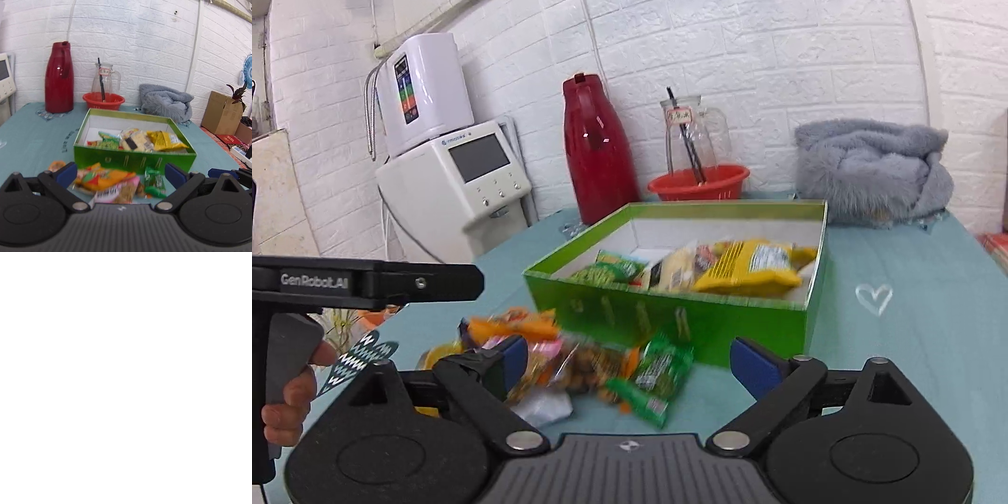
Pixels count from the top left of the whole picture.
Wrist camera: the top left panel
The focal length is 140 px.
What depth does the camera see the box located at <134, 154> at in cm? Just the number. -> 29.1
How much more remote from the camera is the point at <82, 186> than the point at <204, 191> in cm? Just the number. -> 17.0
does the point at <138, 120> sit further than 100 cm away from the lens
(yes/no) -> no
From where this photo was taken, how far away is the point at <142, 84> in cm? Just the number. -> 72.3
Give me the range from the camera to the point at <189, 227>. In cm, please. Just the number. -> 4.0
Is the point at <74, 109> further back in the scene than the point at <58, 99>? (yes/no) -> yes
